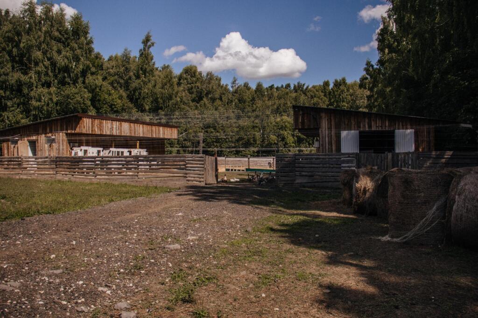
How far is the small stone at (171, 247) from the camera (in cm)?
591.0
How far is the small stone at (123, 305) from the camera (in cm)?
374.6
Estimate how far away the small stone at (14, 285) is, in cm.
409.4
